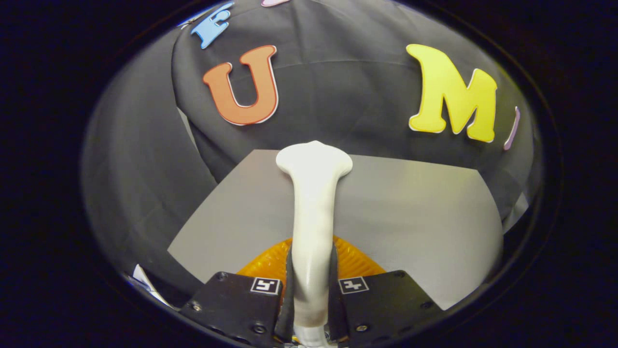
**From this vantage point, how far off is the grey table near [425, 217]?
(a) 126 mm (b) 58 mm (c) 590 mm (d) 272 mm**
a

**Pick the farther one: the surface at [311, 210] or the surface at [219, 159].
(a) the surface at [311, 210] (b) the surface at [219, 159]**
b

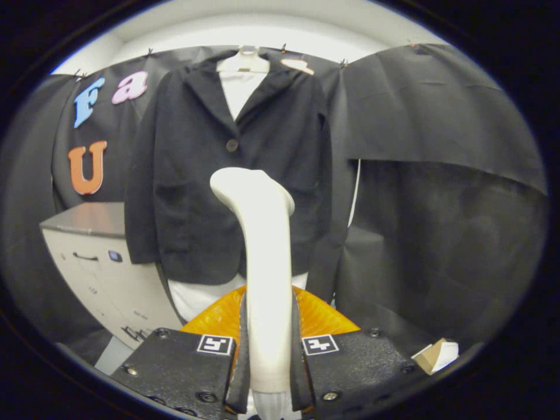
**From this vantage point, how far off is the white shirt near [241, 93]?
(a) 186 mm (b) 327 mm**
b

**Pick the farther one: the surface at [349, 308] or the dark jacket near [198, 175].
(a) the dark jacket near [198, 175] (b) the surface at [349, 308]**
b

